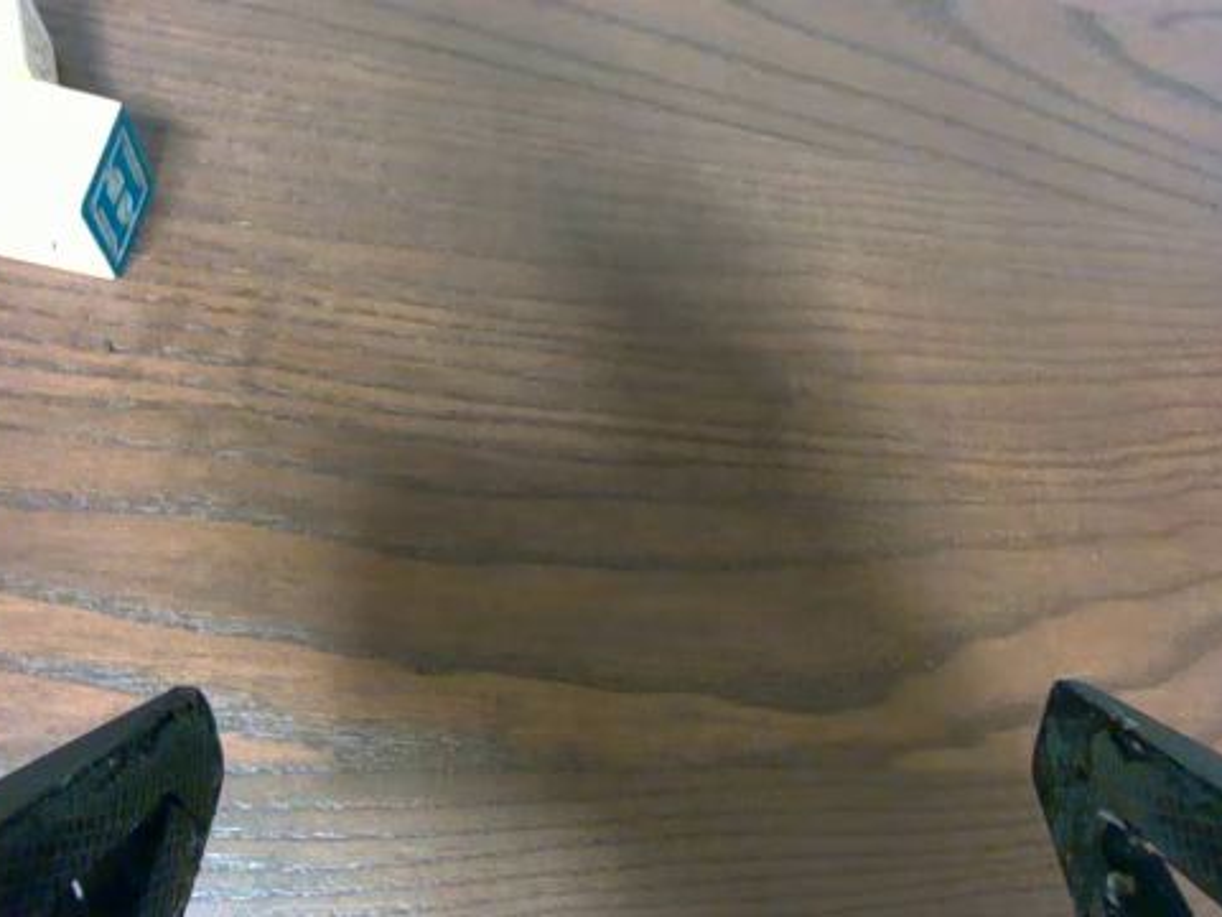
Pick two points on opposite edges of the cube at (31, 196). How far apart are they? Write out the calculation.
True size ≈ 4.1 cm
Edge pixels: (16, 259), (59, 86)
Size in the image = √((59 − 16)² + (259 − 86)²) = 178 px
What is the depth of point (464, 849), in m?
0.182
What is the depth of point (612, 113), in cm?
25.5
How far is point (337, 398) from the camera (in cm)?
20.5
